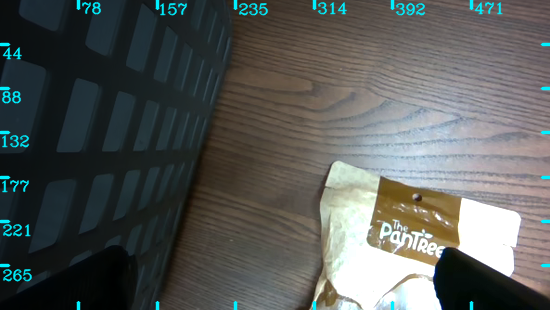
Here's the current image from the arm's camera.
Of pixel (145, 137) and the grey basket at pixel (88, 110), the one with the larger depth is pixel (145, 137).
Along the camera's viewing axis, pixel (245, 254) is 11 inches out.
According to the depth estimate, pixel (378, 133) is 11 inches from the camera.
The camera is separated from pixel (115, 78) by 5 inches.
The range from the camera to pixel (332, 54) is 11 inches.
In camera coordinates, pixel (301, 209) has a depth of 11 inches.
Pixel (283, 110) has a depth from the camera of 11 inches.
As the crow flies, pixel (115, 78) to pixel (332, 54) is 8 inches.
